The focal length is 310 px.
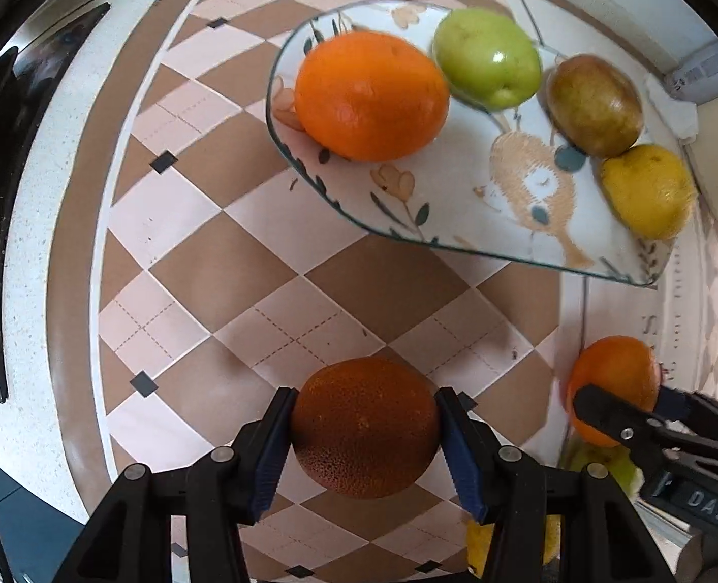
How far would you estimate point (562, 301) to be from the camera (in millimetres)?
154

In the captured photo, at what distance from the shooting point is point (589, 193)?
0.493 ft

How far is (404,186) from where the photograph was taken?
0.137 meters

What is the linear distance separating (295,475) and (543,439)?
147 millimetres

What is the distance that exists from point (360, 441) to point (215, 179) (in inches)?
5.35

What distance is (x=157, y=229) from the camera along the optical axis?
13.4 cm

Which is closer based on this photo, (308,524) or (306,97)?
(306,97)

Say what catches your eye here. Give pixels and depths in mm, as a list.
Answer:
- dark orange (365, 427): 84 mm
- checked counter (240, 282): 138 mm

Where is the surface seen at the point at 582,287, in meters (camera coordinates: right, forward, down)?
(0.137, 0.156, -0.005)

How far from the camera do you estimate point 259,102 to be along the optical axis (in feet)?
0.466

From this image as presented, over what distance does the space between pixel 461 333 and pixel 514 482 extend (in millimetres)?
94

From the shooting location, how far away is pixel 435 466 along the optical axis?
5.63 inches

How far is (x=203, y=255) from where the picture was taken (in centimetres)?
13.7

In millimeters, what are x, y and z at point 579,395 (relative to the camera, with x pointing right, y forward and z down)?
(110, 120, 50)

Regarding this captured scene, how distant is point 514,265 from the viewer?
0.151m

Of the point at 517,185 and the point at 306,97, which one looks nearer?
the point at 306,97

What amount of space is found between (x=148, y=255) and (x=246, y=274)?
2.27 inches

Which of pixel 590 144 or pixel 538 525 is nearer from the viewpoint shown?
pixel 538 525
